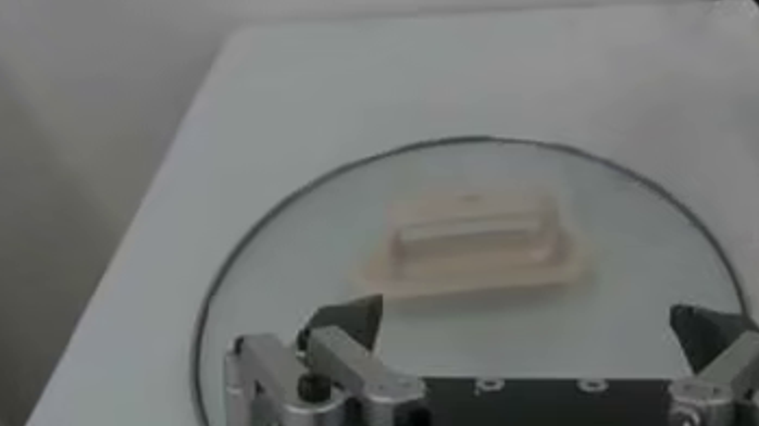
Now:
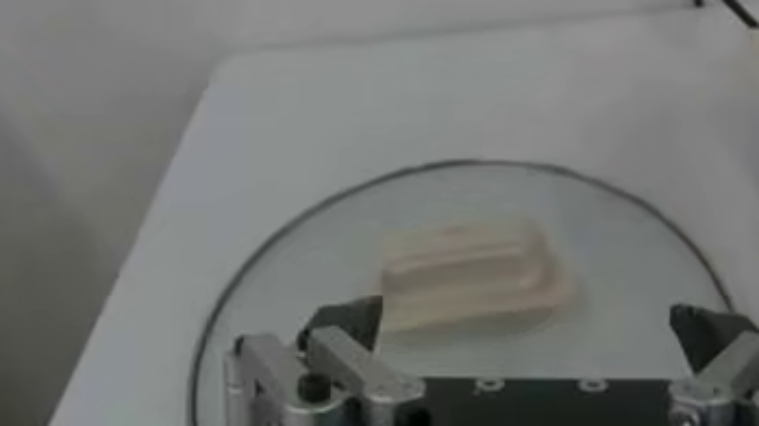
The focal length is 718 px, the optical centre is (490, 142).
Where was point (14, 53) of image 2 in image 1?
[26, 14]
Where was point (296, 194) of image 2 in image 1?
[306, 163]
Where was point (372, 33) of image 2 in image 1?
[387, 10]
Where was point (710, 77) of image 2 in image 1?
[725, 67]
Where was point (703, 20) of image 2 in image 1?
[722, 11]
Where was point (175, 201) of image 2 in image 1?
[183, 164]
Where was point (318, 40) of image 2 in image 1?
[332, 14]
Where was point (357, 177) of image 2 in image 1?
[368, 149]
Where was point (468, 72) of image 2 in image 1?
[482, 52]
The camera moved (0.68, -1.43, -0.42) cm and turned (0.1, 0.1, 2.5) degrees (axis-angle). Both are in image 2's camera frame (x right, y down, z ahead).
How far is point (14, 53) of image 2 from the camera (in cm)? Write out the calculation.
Same point in image 1: (26, 14)
Lens distortion: small
With the camera's turn undone = (26, 14) rotated by (-0.1, -0.1, -2.5) degrees = (19, 36)
Parallax in y = 36 − 53 = -17 px
Pixels from centre = 36 − 142 = -106 px
Depth = (focal length × move down − pixels from centre × move ahead) / parallax = (718 × (-1.43) − (-106) × (-0.42)) / (-17) = (-1026.74 − 44.52) / (-17) = -1071.26 / (-17) = 63.0 cm
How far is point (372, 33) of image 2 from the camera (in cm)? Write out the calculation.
Same point in image 1: (387, 10)
Lens distortion: small
With the camera's turn undone = (387, 10) rotated by (-0.1, -0.1, -2.5) degrees = (380, 16)
Parallax in y = 16 − 33 = -17 px
Pixels from centre = 16 − 142 = -126 px
Depth = (focal length × move down − pixels from centre × move ahead) / parallax = (718 × (-1.43) − (-126) × (-0.42)) / (-17) = (-1026.74 − 52.92) / (-17) = -1079.66 / (-17) = 63.5 cm
